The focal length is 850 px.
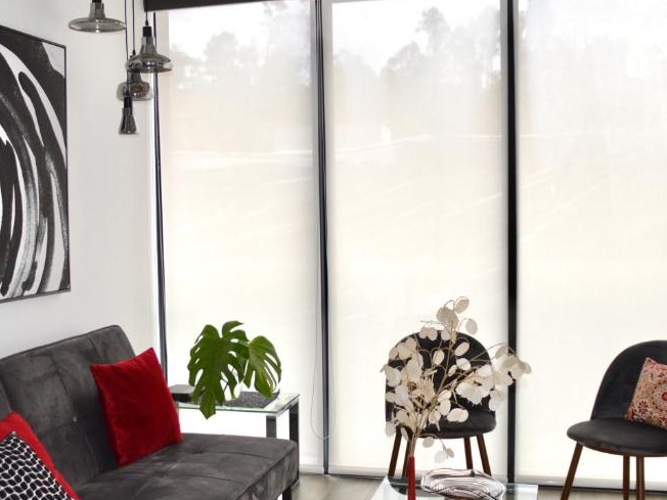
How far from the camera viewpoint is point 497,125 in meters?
4.54

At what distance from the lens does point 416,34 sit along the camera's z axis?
15.2 ft

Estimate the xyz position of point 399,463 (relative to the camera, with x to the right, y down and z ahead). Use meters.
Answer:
(0.37, 1.19, 4.71)

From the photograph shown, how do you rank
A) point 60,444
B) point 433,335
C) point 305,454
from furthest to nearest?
point 305,454, point 60,444, point 433,335

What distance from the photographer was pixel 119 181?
4.53 m

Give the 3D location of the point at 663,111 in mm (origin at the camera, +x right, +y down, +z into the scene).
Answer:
(1655, -691, 4396)

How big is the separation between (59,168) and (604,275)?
2.77 metres

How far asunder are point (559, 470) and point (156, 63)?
2958 mm

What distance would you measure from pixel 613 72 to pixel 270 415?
244 centimetres

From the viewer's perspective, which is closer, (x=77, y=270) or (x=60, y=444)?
(x=60, y=444)

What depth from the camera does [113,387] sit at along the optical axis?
3591 millimetres

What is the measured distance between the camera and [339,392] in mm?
4796

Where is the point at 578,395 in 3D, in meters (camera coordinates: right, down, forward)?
(1.29, 0.77, 4.53)

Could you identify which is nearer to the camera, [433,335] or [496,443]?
[433,335]

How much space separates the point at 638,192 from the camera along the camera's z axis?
443 cm

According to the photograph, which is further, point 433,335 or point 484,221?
point 484,221

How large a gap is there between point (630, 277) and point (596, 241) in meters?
0.25

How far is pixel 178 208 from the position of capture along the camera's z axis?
16.2 feet

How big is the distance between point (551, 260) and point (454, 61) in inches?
45.9

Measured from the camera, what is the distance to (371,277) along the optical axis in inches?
186

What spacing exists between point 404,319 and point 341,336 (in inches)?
14.7

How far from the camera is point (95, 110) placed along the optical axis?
4.28 m

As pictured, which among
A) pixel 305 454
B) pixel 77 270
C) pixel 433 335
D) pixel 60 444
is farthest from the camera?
pixel 305 454
